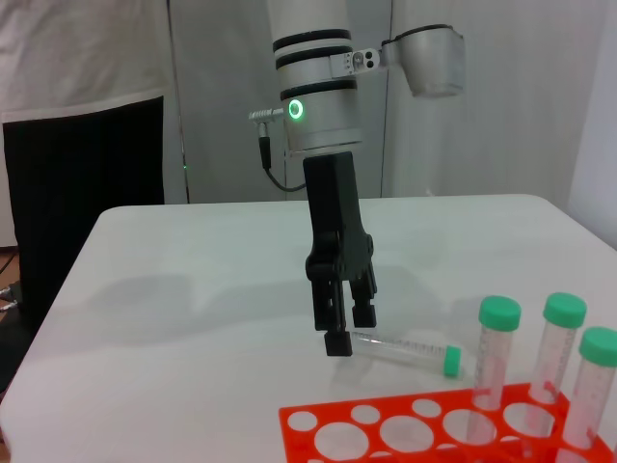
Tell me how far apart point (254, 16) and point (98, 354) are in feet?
3.985

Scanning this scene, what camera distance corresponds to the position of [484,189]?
1.049 metres

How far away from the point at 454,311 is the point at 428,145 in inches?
31.16

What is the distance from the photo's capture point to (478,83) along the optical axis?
3.396 feet

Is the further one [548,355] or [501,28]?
[501,28]

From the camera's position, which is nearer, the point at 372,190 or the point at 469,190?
the point at 469,190

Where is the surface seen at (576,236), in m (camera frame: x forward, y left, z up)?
(0.734, -0.326, -0.005)

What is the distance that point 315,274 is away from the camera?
0.392 m

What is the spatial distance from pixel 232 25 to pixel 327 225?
4.117ft

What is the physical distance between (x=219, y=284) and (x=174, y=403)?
176 millimetres

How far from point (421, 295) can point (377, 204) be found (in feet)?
0.808

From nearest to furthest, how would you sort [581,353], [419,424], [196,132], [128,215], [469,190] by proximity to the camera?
1. [581,353]
2. [419,424]
3. [128,215]
4. [469,190]
5. [196,132]

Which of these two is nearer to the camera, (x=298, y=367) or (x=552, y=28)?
(x=298, y=367)

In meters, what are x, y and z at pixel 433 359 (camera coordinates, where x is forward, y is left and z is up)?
(0.494, -0.100, -0.106)

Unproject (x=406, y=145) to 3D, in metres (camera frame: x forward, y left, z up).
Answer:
(1.439, -0.225, 0.217)

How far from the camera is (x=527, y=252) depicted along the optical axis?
0.688m

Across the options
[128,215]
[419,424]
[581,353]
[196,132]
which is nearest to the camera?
[581,353]

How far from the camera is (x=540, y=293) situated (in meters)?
0.602

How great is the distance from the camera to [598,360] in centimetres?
30.2

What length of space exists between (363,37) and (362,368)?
46.66 inches

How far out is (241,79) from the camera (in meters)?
1.576

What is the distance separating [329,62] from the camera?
36.7 cm

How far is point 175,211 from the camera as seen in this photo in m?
0.754
